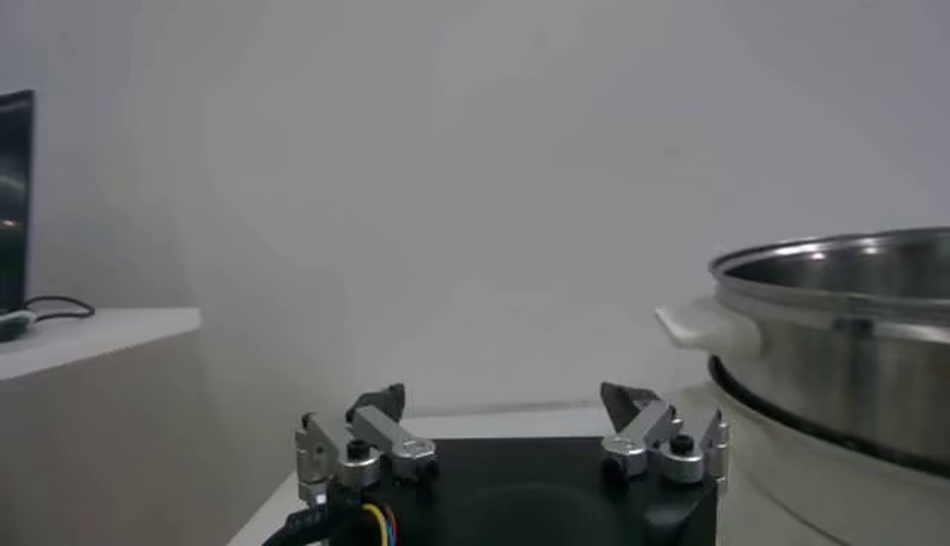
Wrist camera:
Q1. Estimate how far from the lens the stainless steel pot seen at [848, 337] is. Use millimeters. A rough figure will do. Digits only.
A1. 210

